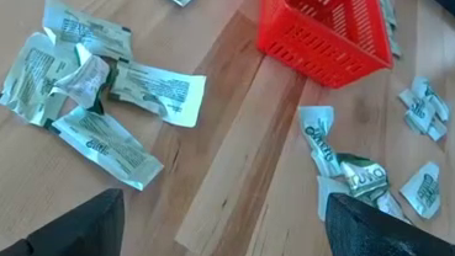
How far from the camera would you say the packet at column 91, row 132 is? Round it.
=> 9 inches
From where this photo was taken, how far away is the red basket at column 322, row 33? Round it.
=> 12 inches
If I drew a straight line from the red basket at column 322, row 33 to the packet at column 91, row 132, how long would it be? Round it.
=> 8 inches
